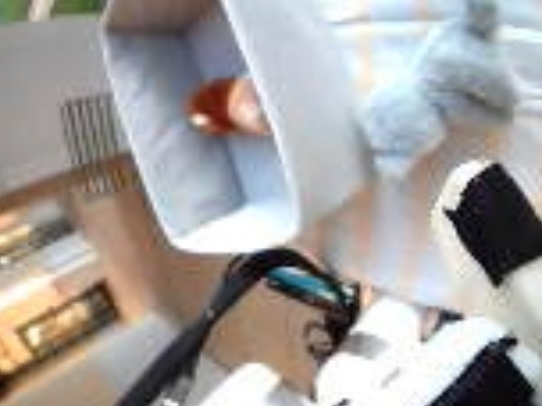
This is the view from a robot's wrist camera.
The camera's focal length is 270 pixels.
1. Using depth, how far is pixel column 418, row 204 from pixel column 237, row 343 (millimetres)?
2667 mm
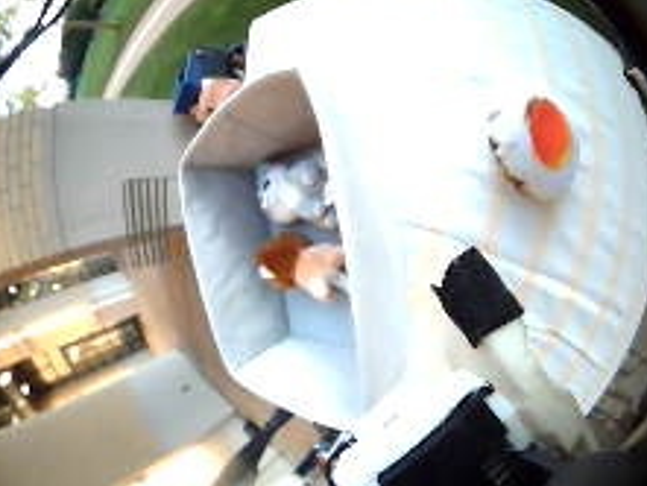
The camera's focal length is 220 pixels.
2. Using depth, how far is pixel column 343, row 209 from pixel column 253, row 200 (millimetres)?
258 mm
